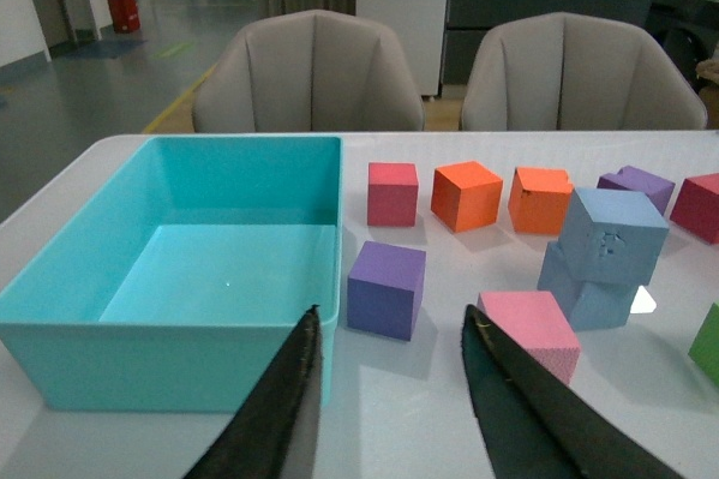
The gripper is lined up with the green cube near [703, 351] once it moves 299 mm to the right and 234 mm down.
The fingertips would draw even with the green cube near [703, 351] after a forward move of 204 mm.
